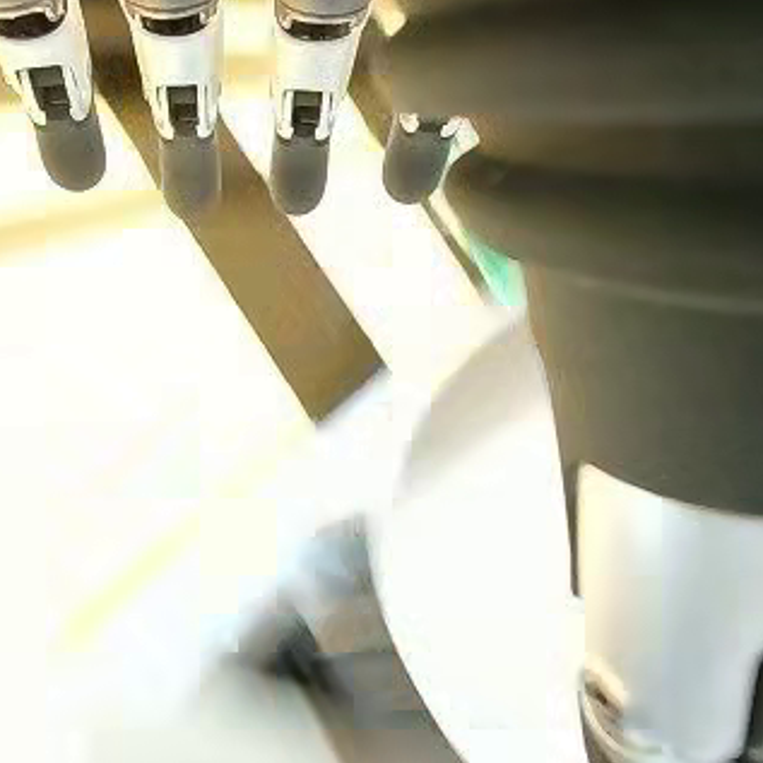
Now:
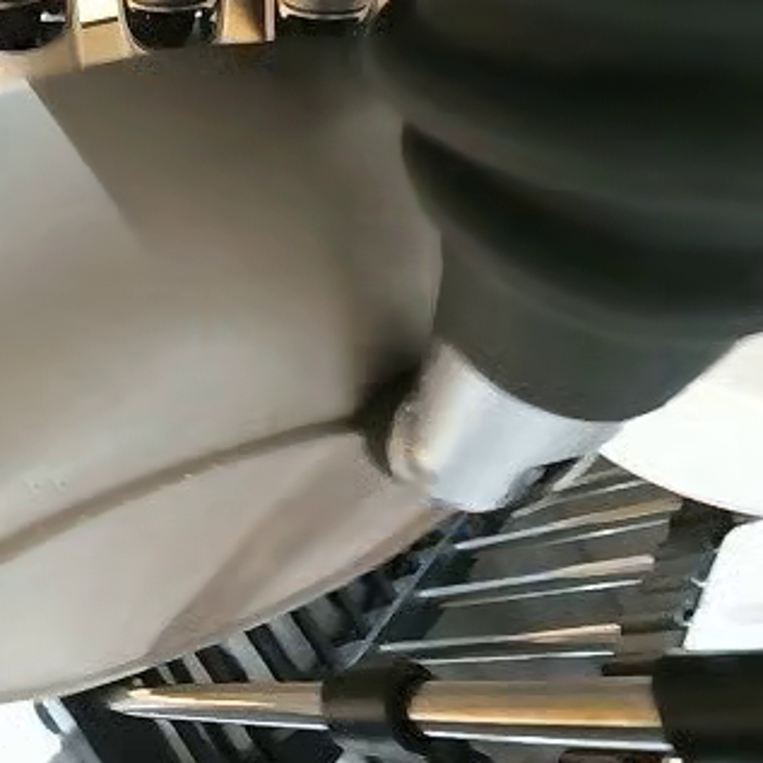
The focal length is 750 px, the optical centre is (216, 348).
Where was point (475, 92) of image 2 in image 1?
on the gripper
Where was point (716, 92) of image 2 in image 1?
on the gripper
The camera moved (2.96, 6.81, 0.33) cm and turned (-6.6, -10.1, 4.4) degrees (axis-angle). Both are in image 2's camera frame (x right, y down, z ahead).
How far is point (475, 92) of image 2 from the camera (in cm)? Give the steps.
Match in image 1: it moves with the camera, so can't triangulate
Estimated depth ≈ 5.8 cm
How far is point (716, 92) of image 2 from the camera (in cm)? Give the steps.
Match in image 1: it moves with the camera, so can't triangulate
Estimated depth ≈ 4.9 cm
